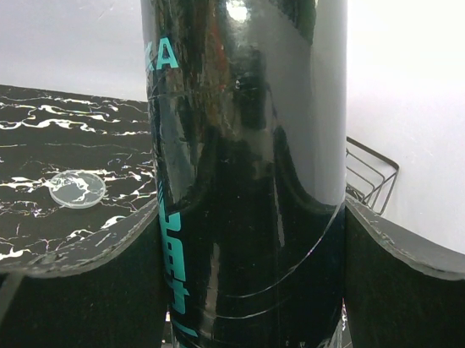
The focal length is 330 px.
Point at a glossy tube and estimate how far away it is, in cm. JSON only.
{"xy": [245, 26], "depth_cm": 8.4}
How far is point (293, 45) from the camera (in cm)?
8.8
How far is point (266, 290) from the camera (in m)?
0.10
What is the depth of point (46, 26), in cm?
55.4
